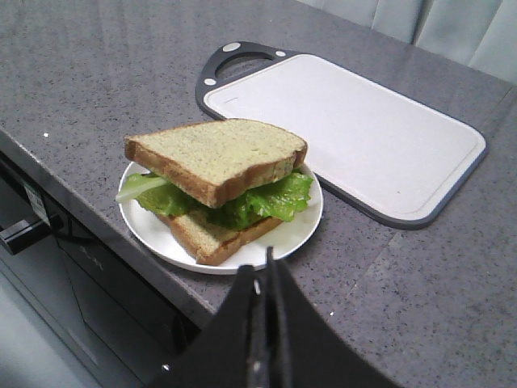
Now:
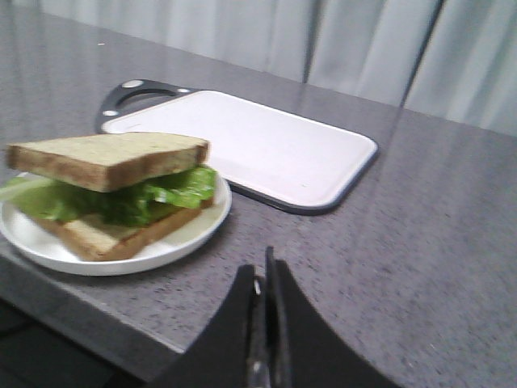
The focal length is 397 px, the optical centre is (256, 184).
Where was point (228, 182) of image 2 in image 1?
[320, 180]
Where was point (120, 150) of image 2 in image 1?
[226, 158]
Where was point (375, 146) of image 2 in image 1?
[484, 144]
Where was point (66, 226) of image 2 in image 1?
[176, 221]
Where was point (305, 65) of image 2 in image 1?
[416, 25]
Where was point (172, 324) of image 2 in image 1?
hidden
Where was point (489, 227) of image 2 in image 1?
out of view
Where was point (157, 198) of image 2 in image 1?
[256, 212]
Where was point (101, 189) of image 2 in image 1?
[209, 205]
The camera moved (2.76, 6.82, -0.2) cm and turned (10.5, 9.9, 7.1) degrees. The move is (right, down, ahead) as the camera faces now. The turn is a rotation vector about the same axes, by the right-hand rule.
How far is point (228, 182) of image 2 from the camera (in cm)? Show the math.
In image 1: (320, 180)
Lens distortion: small
Without the rotation = (320, 180) rotated by (-10.5, -9.9, -7.1) degrees = (255, 249)
Disparity in y = 249 − 182 = 67 px
Pixels from centre = 249 − 184 = 65 px
Depth = (focal length × move down − pixels from centre × move ahead) ÷ disparity = (397 × 6.82 − 65 × (-0.2)) ÷ 67 = (2707.54 − (-13)) ÷ 67 = 2720.54 ÷ 67 = 40.6 cm
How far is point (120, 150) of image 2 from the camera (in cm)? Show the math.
In image 1: (226, 158)
Lens distortion: small
Without the rotation = (226, 158) rotated by (-10.5, -9.9, -7.1) degrees = (156, 240)
Disparity in y = 240 − 150 = 90 px
Pixels from centre = 240 − 184 = 56 px
Depth = (focal length × move down − pixels from centre × move ahead) ÷ disparity = (397 × 6.82 − 56 × (-0.2)) ÷ 90 = (2707.54 − (-11.2)) ÷ 90 = 2718.74 ÷ 90 = 30.2 cm
